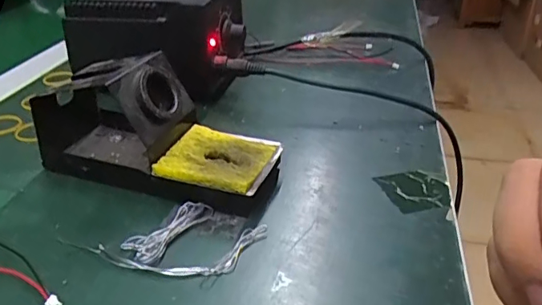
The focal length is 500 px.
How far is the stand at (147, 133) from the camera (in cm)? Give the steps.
Edges: (30, 100), (281, 159)
Actual size ≈ 17.7 cm
Apparent size = √((281 - 30)² + (159 - 100)²) = 258 px
Distance from the camera = focal length × actual size / apparent size = 500 × 17.7 / 258 = 34.3 cm
